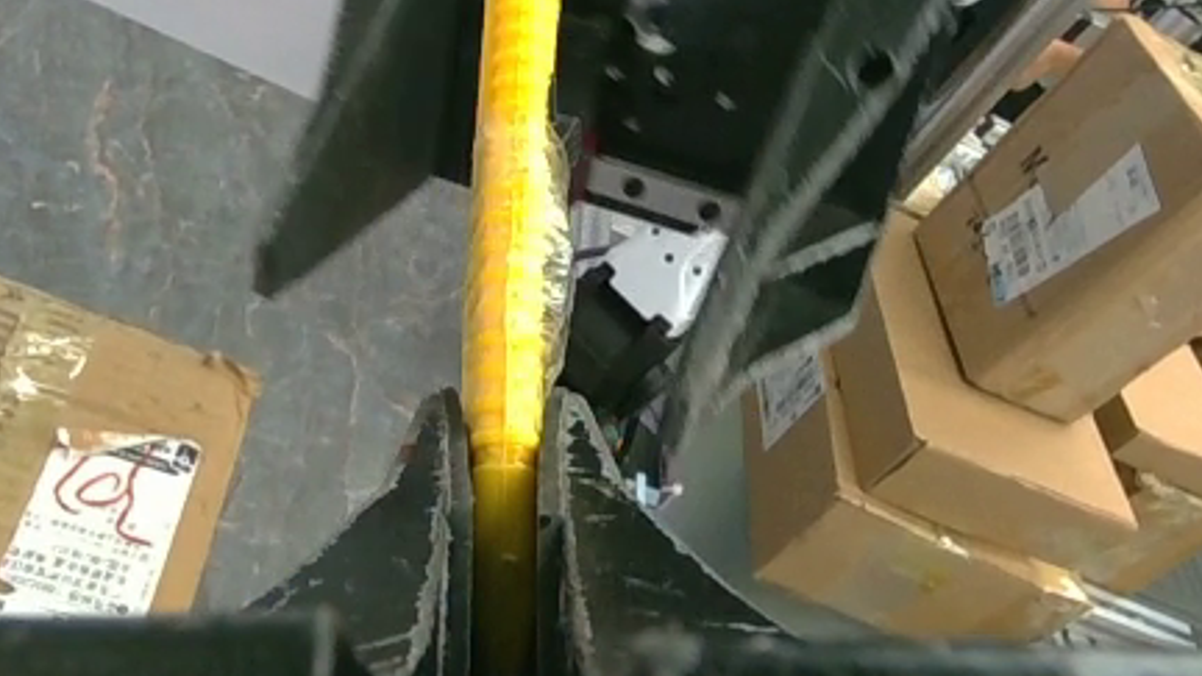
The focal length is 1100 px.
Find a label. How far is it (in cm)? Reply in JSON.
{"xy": [107, 504], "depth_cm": 39.3}
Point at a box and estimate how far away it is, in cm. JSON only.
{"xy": [1139, 201], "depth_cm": 66.8}
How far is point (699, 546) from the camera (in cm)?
76.1
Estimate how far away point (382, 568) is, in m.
0.083
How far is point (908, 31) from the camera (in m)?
0.208
